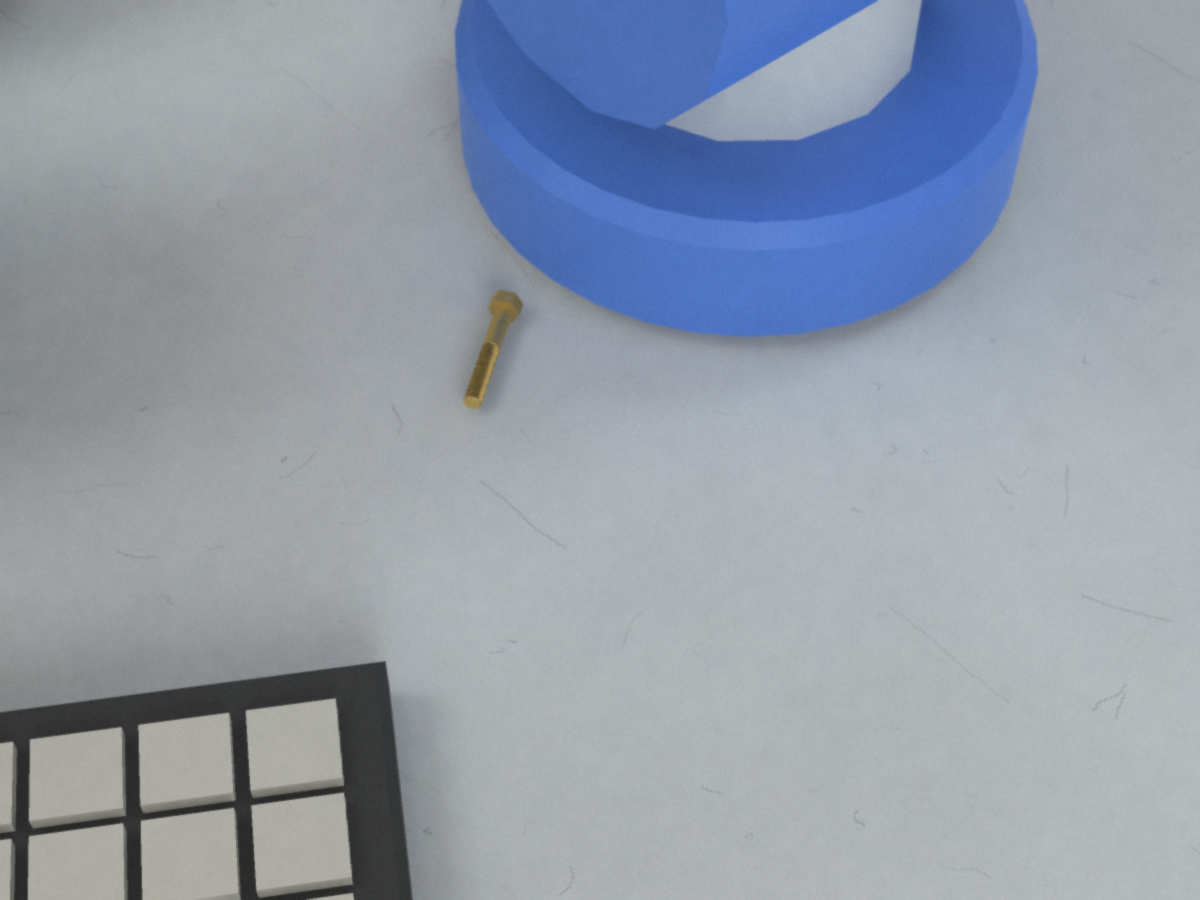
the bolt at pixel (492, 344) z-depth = 42.9 cm
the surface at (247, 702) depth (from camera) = 36.5 cm
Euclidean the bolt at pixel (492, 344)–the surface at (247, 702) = 10.2 cm
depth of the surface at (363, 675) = 36.9 cm
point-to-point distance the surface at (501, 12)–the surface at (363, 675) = 14.2 cm
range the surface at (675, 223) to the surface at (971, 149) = 6.5 cm
